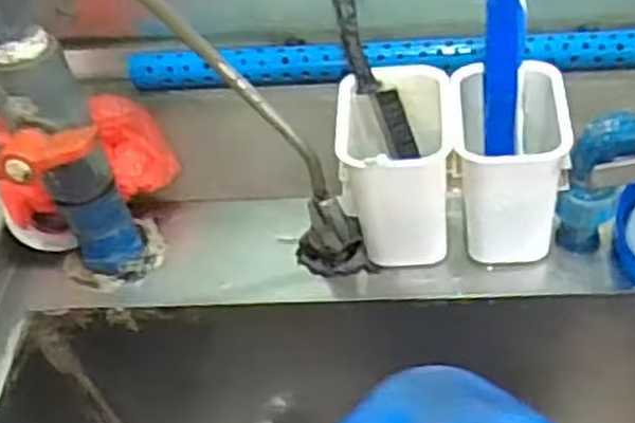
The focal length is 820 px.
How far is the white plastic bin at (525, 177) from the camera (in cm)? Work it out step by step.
Edges: (523, 60), (539, 261)
Physical span ~ 13.5 cm
Span in the image = sqrt((539 - 523)**2 + (261 - 60)**2) = 202 px
Depth = focal length * physical span / span in the image = 820 * 13.5 / 202 = 54.8 cm
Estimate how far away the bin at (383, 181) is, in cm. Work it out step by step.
Edges: (393, 66), (393, 267)
Physical span ~ 13.5 cm
Span in the image = 267 - 66 = 201 px
Depth = focal length * physical span / span in the image = 820 * 13.5 / 201 = 55.1 cm
